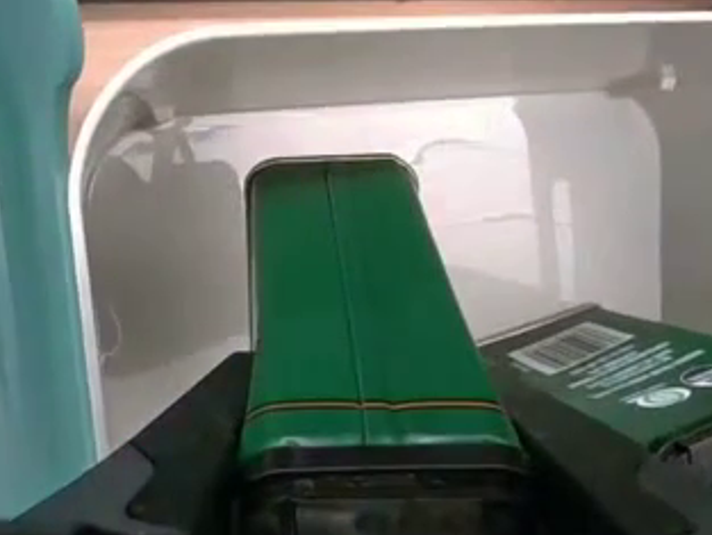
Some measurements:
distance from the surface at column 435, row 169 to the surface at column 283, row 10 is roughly 0.062 m
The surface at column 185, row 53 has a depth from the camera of 0.109 m.
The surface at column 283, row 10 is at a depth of 0.187 m.
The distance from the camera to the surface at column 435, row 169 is 0.214 m.
